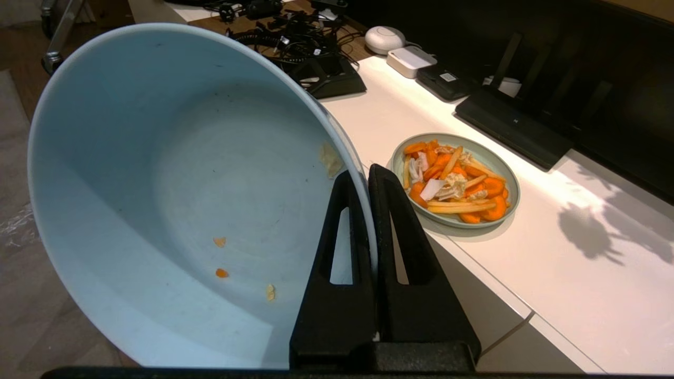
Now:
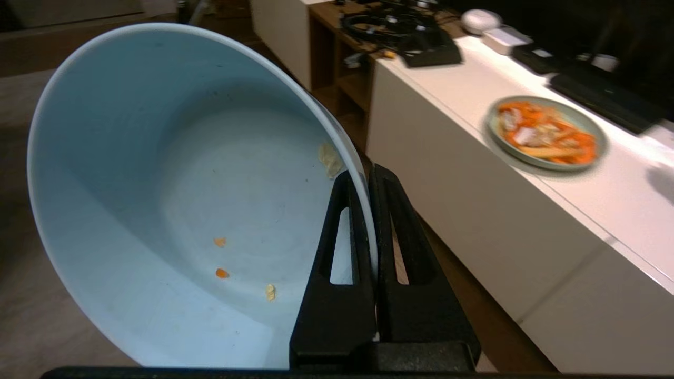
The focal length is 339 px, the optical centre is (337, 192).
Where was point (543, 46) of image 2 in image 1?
[448, 67]
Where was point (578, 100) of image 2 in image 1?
[487, 132]
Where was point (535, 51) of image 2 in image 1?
[442, 76]
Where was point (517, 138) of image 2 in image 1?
[424, 194]
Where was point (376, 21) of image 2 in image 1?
[268, 42]
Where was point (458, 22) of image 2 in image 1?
[362, 40]
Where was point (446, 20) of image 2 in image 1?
[348, 38]
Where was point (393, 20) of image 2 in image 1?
[286, 41]
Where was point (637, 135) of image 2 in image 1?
[546, 170]
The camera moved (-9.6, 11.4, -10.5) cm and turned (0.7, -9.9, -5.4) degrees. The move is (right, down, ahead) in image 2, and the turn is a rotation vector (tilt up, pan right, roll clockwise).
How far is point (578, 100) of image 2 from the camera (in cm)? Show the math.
Same point in image 1: (487, 132)
Lens distortion: small
With the camera's turn undone = (487, 132) rotated by (-0.7, 9.9, 5.4) degrees = (569, 149)
Disparity in y = 149 − 100 = 49 px
Pixels from centre = 149 − 192 = -43 px
Depth = (focal length × move down − pixels from centre × move ahead) / disparity = (339 × 11.4 − (-43) × (-10.5)) / 49 = (3864.6 − 451.5) / 49 = 3413.1 / 49 = 69.7 cm
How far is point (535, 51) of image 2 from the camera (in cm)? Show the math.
Same point in image 1: (442, 76)
Lens distortion: small
With the camera's turn undone = (442, 76) rotated by (-0.7, 9.9, 5.4) degrees = (521, 86)
Disparity in y = 86 − 51 = 35 px
Pixels from centre = 86 − 192 = -106 px
Depth = (focal length × move down − pixels from centre × move ahead) / disparity = (339 × 11.4 − (-106) × (-10.5)) / 35 = (3864.6 − 1113) / 35 = 2751.6 / 35 = 78.6 cm
